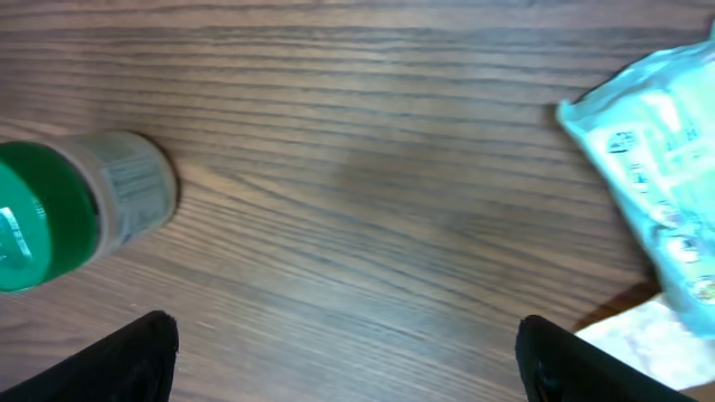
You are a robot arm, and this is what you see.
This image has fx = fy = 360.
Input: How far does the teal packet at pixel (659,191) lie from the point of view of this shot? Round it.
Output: 6 inches.
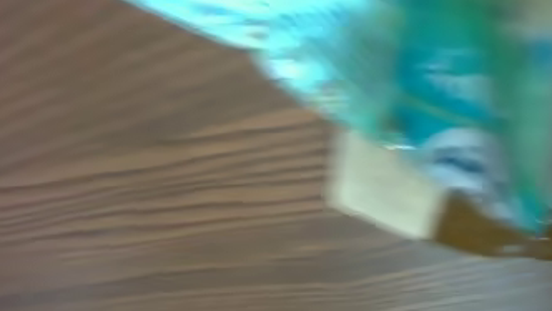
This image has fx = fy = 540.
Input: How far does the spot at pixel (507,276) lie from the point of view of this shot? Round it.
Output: 9 inches.
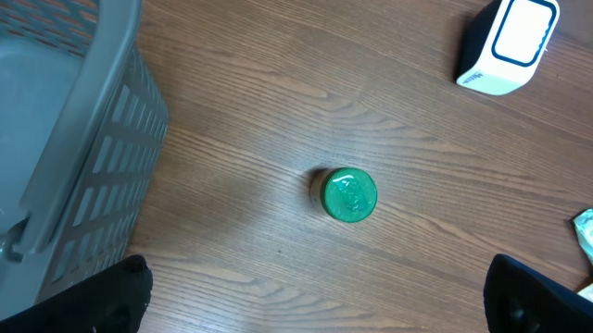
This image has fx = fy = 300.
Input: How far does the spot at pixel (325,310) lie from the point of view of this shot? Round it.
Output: 17 inches.
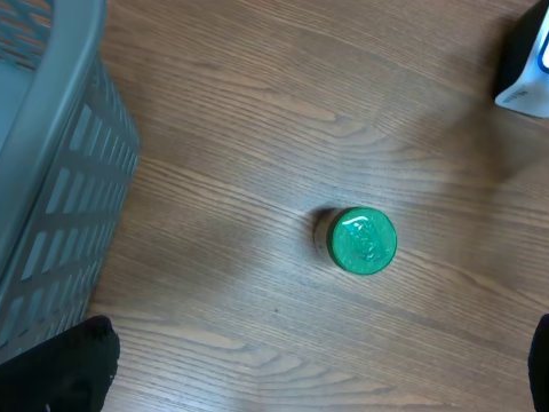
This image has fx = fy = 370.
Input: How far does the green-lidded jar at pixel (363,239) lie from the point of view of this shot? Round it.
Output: 14 inches.
